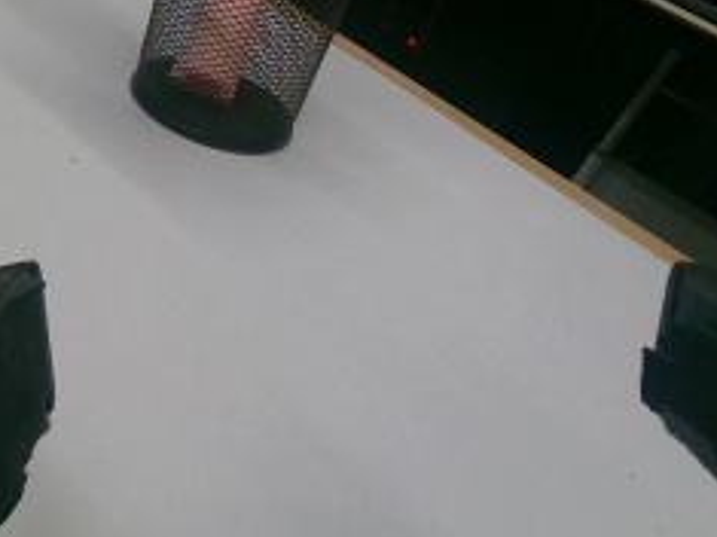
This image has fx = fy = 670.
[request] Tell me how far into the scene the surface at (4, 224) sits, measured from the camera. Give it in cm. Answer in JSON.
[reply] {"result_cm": 20.0}
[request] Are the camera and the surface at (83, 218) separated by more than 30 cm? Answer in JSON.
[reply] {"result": false}
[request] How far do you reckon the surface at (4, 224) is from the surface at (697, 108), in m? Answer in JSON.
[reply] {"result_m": 1.656}
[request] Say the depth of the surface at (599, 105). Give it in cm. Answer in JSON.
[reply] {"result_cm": 163.9}
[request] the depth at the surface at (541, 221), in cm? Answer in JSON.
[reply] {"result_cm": 39.2}
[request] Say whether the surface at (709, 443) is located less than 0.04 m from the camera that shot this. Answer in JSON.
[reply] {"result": false}
